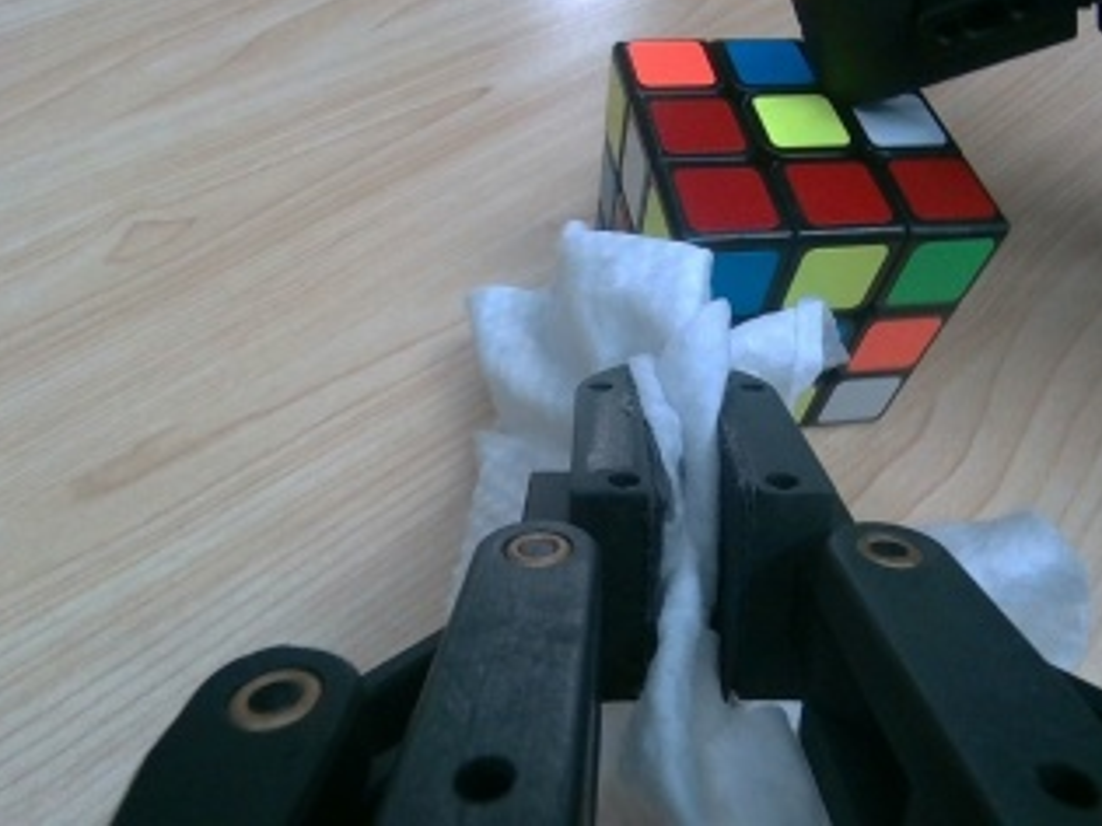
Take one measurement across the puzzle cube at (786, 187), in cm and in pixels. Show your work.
Actual size ~ 7.4 cm
Endpoints: (636, 42), (935, 331)
Apparent size = sqrt((935 - 636)**2 + (331 - 42)**2) = 416 px
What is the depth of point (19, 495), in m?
0.142
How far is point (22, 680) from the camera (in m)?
0.124
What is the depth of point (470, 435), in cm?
15.7
